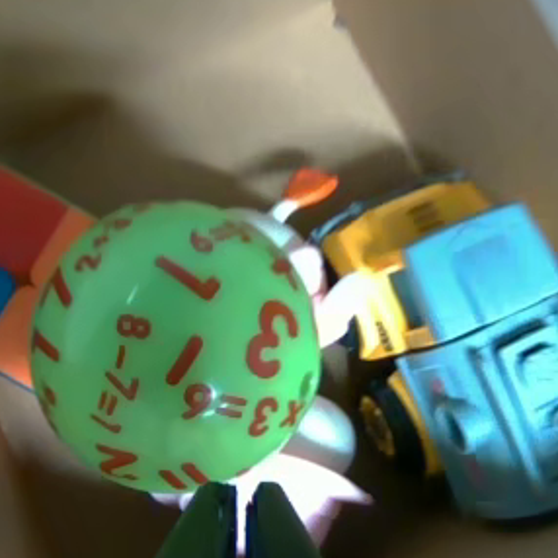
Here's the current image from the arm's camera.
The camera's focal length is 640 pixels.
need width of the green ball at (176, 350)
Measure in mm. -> That'd be about 57 mm.
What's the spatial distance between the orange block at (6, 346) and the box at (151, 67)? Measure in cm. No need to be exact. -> roughly 11 cm
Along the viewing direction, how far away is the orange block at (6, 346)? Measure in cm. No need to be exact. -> Roughly 16 cm from the viewpoint.
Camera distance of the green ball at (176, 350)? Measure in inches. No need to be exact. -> 5 in or so.
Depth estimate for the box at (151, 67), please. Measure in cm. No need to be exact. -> 22 cm, roughly.
